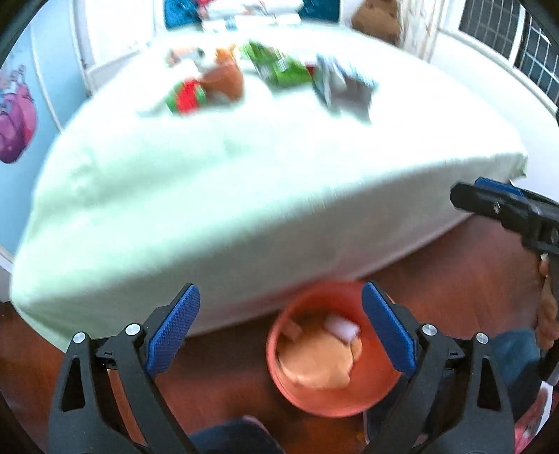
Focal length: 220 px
Depth of the bed located at (245,196) from the viewer? Tell me briefly.
About 15.3 cm from the camera.
Tell me the distance from the camera to pixel (120,292). Tell me briefly.
The camera is 14.1 cm from pixel (120,292).
What's the distance between the orange bin located at (333,354) and the pale cylinder located at (342,326)? Tell me briefly.
roughly 6.9 cm
What is the distance between the camera and pixel (402,124)? Tell me briefly.
Roughly 20.3 cm.
As seen in the photo, which lies farther from the camera: pixel (231,87) or the orange bin located at (333,354)? Tell me briefly.
The more distant is the orange bin located at (333,354).
Taking 60 cm as the threshold, is the pale cylinder located at (342,326) beyond it from the camera?
no
Report the depth value at pixel (449,295). Tell me briefly.
Approximately 58.8 cm.
How far from the camera would you say pixel (329,84) is? Tell me briefly.
Estimated at 18.7 cm.
